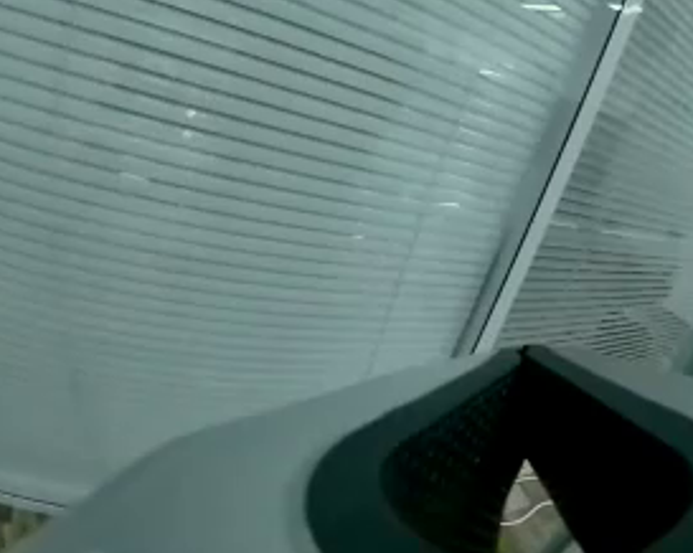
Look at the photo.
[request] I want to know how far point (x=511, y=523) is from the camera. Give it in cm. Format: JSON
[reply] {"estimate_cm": 92.3}
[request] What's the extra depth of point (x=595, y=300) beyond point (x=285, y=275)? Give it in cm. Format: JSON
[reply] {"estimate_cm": 17.1}
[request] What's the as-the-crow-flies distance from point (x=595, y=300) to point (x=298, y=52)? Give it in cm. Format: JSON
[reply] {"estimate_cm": 73.9}
